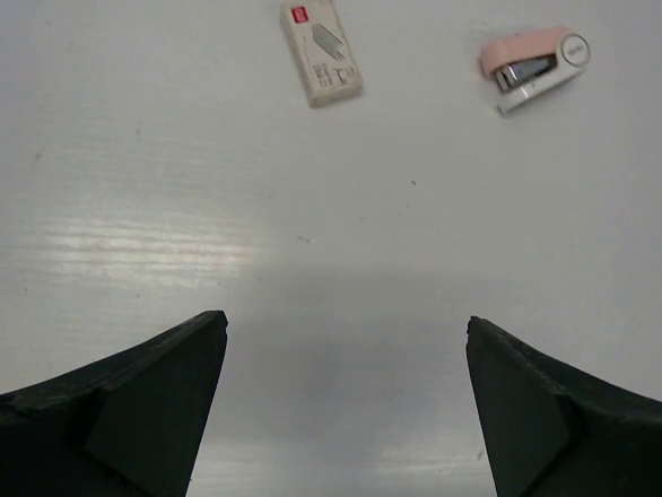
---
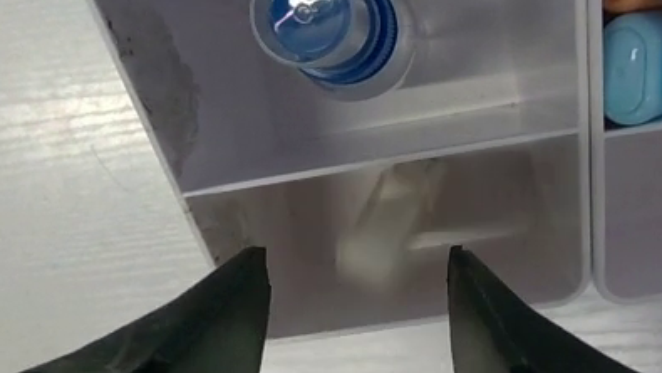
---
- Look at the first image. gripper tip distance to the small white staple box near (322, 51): 17.4cm.
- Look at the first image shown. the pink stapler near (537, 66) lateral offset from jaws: 11.4cm to the right.
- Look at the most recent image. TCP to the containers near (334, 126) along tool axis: 8.6cm.
